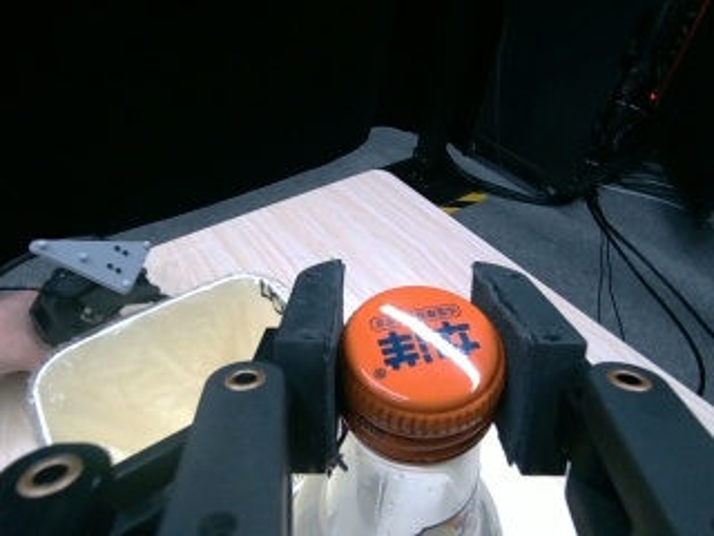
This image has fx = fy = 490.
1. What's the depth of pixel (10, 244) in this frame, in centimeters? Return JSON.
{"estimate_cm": 119.4}
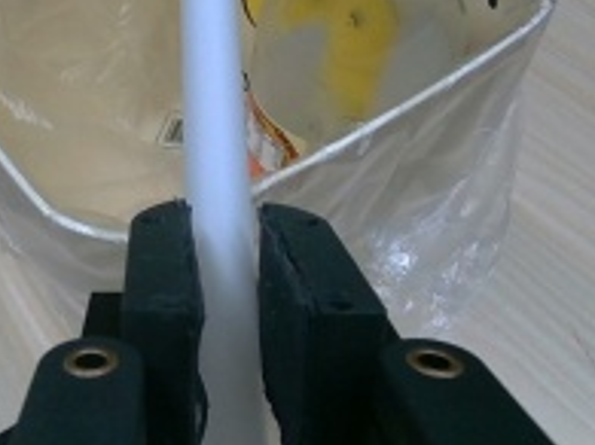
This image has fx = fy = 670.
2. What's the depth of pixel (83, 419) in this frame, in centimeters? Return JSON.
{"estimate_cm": 6.0}
